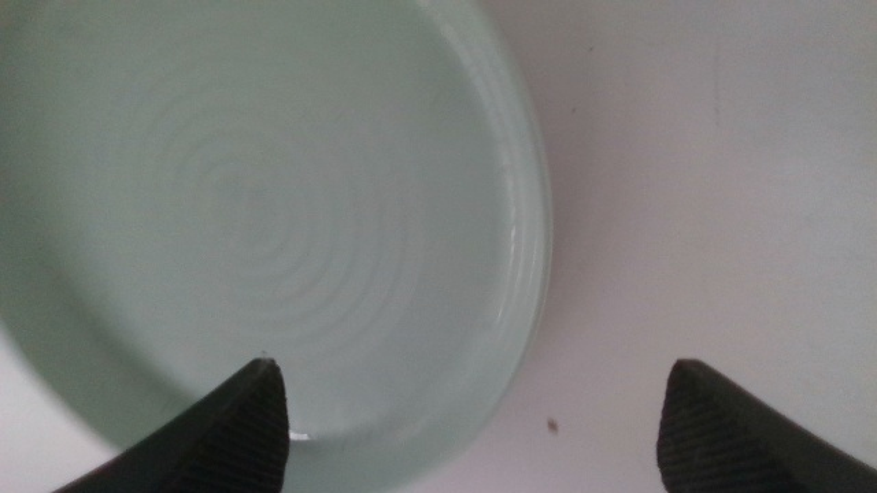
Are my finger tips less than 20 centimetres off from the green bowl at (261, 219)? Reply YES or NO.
YES
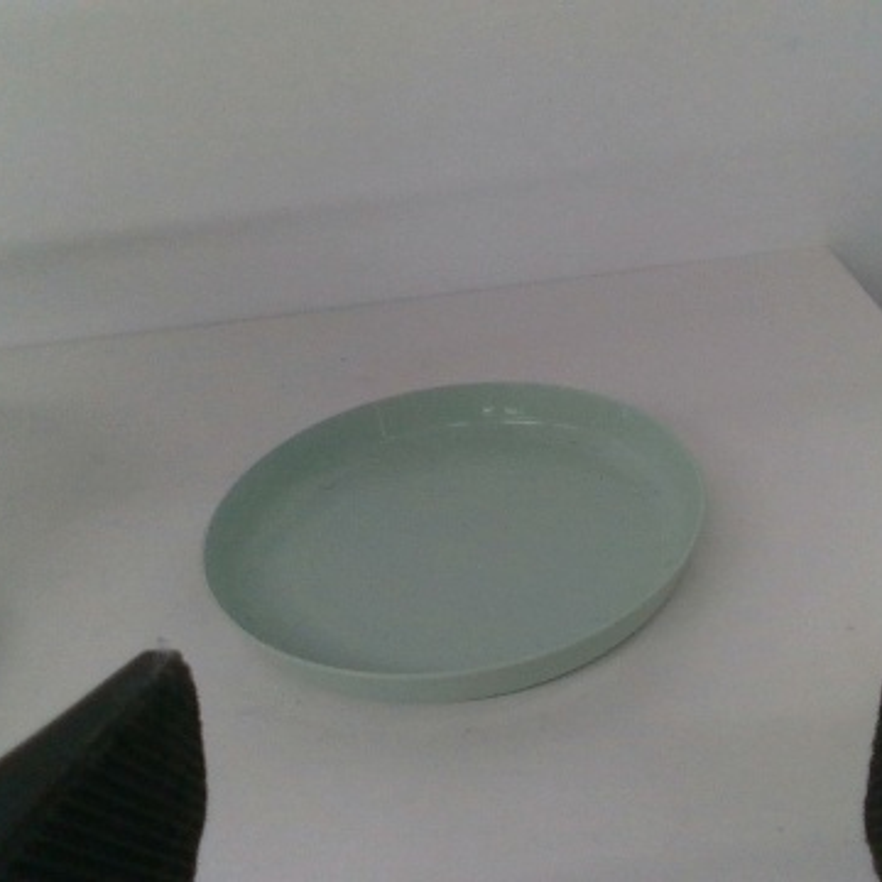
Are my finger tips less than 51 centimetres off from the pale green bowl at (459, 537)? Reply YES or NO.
YES
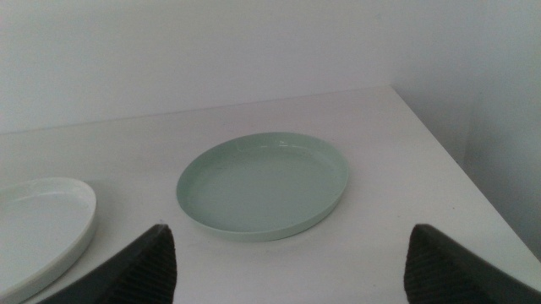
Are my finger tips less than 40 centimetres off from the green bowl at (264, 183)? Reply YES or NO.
YES
